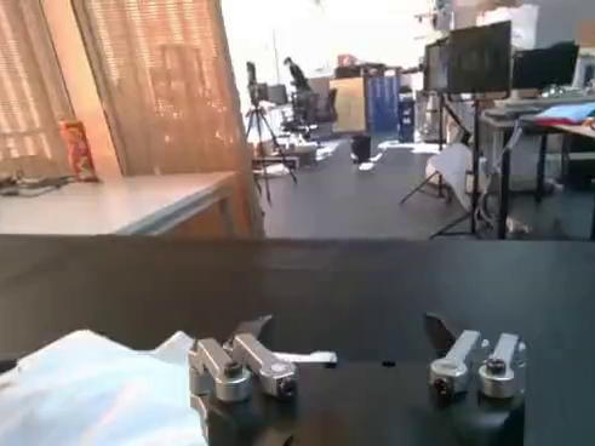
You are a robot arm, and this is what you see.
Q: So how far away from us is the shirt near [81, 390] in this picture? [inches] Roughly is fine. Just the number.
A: 14
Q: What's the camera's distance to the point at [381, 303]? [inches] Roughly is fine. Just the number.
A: 18
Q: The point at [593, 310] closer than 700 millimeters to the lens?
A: Yep.
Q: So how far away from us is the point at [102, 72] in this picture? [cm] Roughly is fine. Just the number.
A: 155
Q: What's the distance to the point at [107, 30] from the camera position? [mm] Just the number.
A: 1504
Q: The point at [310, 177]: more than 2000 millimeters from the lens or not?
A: Yep.
